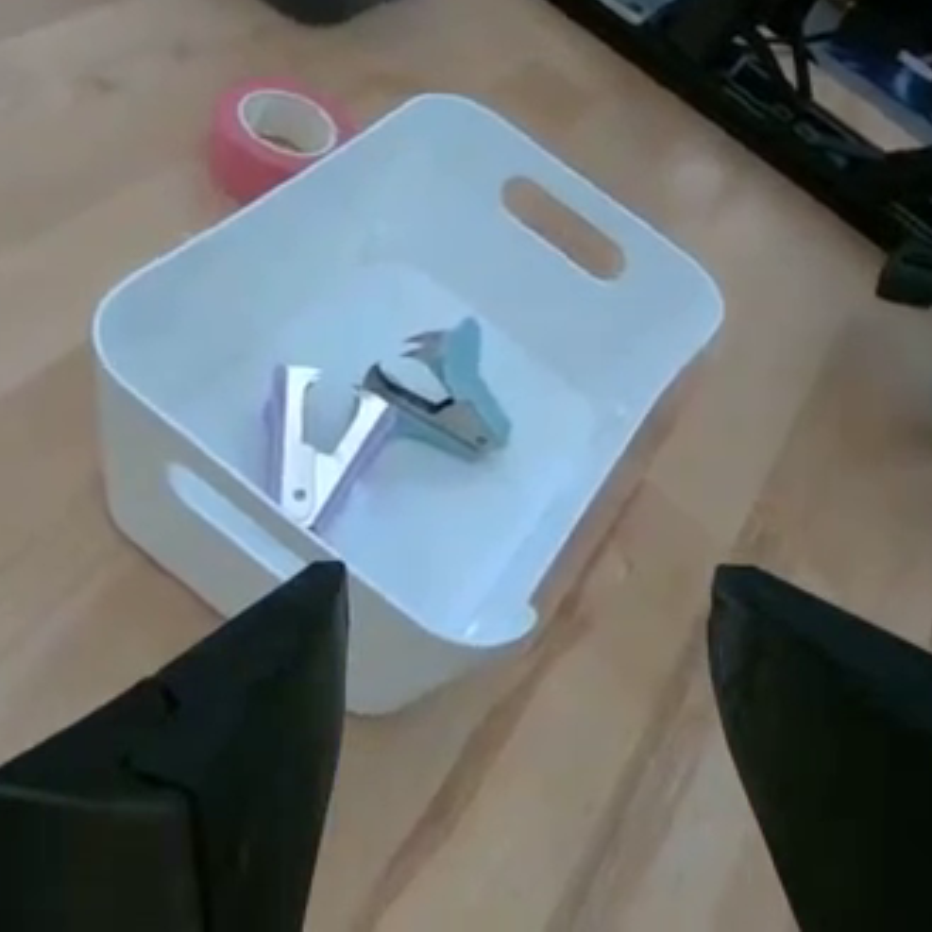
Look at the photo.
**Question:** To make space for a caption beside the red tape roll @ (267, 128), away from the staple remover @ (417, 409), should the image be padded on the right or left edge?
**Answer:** left

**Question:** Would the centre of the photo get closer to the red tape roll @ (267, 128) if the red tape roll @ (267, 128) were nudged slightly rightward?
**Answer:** yes

